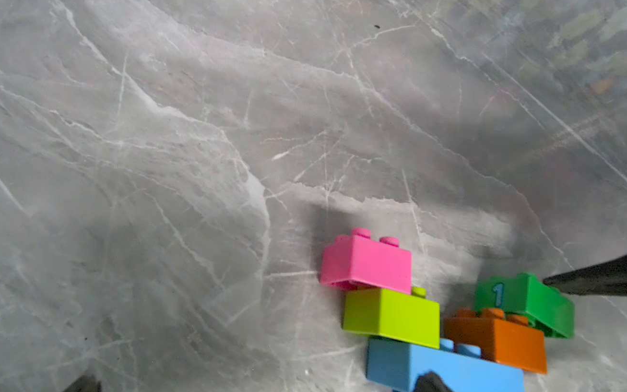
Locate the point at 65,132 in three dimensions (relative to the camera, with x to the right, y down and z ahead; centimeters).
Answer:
(-12.0, -2.9, 14.0)

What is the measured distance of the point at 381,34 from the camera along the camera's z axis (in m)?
0.25

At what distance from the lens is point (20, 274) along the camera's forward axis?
0.12 metres

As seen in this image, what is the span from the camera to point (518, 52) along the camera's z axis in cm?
31.2

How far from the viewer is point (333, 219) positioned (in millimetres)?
186

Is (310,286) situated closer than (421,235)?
Yes

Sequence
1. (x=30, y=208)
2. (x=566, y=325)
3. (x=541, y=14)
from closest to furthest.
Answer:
(x=30, y=208)
(x=566, y=325)
(x=541, y=14)

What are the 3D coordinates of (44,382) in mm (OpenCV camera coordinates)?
(-106, 69, 110)

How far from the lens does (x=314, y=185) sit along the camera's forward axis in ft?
0.62

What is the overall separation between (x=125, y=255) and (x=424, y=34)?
10.18 inches

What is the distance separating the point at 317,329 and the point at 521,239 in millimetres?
162

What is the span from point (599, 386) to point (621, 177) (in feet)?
0.56

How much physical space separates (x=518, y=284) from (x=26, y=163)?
248mm

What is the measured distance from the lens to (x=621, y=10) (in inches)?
16.14

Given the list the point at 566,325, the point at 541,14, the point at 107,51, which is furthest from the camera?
the point at 541,14

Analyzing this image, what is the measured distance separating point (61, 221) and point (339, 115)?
6.42 inches

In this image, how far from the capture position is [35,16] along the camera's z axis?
0.493 ft

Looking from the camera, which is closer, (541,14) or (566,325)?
(566,325)

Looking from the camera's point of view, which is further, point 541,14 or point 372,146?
point 541,14

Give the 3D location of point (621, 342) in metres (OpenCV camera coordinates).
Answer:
(0.204, 0.093, 0.250)

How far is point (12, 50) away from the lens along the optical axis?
0.14 meters

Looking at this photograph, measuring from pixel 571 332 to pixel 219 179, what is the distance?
20.4 cm

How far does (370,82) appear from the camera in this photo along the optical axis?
0.23m
